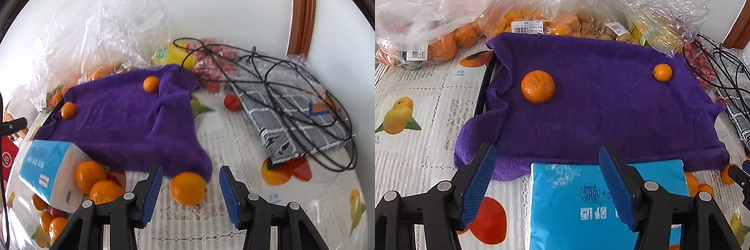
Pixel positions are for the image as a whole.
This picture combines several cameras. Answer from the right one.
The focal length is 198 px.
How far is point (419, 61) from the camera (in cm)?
27.6
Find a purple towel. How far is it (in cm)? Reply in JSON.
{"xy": [600, 104], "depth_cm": 26.8}
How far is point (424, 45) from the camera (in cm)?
25.4
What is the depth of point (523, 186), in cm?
19.5
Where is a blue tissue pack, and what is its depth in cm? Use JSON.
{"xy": [603, 214], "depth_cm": 12.8}
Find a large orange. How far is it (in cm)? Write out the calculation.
Pixel: (537, 86)
Edges: (520, 87), (555, 87)
Apparent size = 555 - 520 = 35 px
Physical size ≈ 4.4 cm
Distance = focal length * physical size / apparent size = 198 * 4.4 / 35 = 24.9 cm
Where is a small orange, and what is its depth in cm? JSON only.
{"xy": [662, 72], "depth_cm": 29.4}
